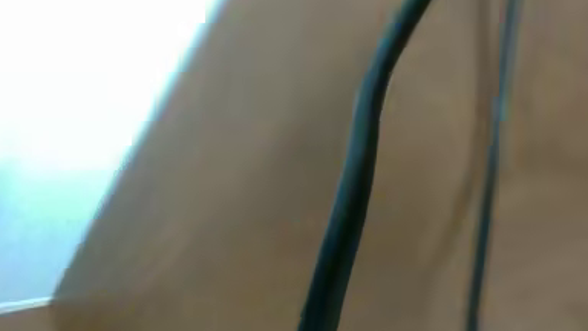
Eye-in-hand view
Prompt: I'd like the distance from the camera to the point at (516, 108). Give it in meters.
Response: 0.228 m

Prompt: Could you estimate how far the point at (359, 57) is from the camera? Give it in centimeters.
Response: 30.4 cm

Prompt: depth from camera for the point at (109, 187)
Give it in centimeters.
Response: 61.9 cm

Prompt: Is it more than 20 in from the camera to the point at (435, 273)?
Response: No

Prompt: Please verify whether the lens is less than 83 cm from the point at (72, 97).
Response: Yes

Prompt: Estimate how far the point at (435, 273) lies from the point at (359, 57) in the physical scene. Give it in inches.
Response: 5.3 in

